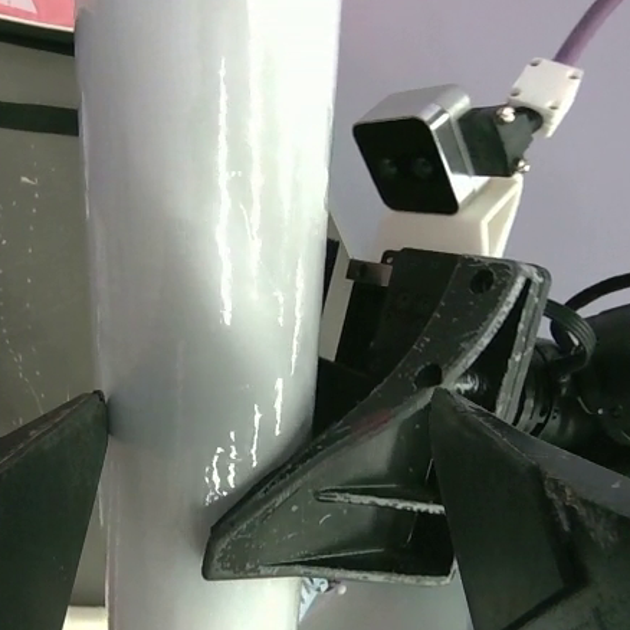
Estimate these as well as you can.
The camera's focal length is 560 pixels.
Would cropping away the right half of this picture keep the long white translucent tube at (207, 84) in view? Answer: yes
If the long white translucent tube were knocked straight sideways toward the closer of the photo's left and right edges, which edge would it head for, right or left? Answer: left
